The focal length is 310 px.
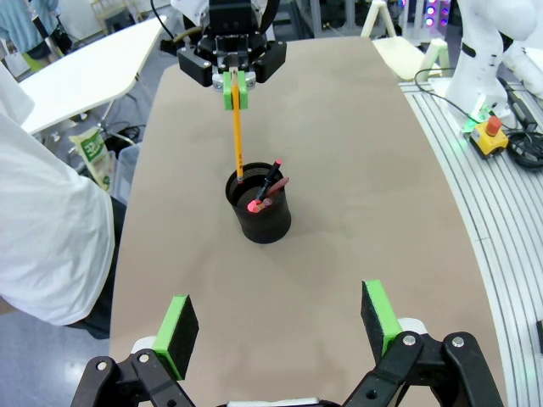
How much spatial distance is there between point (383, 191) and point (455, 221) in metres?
0.136

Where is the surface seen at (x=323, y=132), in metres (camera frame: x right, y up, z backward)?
(0.098, 0.154, -0.585)

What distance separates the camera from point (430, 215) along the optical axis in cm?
46.4

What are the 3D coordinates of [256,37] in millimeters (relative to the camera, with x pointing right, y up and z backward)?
(-21, 210, -332)

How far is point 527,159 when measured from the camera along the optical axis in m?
0.604

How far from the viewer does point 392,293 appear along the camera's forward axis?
0.412 metres

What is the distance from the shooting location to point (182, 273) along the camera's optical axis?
1.555ft

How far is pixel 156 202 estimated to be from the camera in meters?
0.556

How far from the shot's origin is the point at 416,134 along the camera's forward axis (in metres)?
0.555

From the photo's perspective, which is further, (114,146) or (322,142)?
(114,146)

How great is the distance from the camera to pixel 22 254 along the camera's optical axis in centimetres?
42.4

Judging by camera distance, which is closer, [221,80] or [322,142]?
[221,80]

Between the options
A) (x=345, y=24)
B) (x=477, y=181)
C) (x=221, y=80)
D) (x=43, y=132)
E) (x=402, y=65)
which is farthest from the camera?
(x=43, y=132)

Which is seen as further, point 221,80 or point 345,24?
point 345,24

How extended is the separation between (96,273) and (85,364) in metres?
1.154

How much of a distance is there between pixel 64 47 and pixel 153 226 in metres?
2.977

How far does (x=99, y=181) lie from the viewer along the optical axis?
163.8 centimetres

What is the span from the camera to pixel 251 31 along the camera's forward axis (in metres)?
0.334

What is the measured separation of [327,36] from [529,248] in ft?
7.061

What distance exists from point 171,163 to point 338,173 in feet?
1.089

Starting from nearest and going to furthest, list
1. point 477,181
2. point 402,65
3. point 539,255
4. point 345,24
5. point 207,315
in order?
point 207,315
point 539,255
point 477,181
point 402,65
point 345,24

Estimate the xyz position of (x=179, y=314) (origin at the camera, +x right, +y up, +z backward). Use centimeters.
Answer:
(-4.1, -4.5, -12.5)

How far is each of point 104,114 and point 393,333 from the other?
2.483 metres
